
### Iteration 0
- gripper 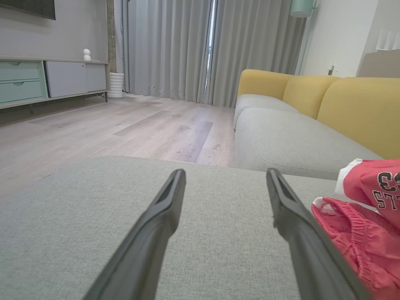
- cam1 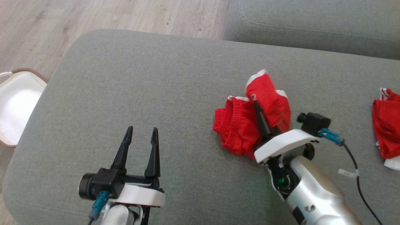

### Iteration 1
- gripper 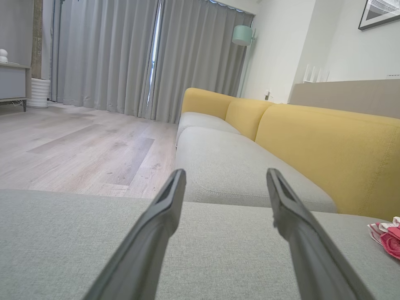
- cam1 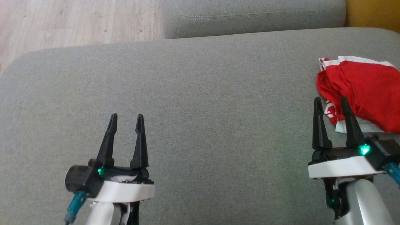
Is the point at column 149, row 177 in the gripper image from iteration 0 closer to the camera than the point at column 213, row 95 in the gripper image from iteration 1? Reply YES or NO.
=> YES
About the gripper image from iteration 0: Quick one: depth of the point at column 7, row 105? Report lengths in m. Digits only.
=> 1.597
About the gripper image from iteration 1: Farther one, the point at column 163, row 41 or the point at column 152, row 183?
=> point at column 163, row 41
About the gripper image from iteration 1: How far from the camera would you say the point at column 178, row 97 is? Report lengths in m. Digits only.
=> 3.577
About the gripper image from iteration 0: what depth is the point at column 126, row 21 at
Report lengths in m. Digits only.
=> 3.461
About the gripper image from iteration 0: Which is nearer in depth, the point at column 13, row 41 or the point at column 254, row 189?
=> point at column 254, row 189
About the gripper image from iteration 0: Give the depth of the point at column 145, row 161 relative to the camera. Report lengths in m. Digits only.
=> 0.470
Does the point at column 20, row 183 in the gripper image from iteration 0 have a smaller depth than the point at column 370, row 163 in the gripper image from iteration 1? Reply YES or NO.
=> NO
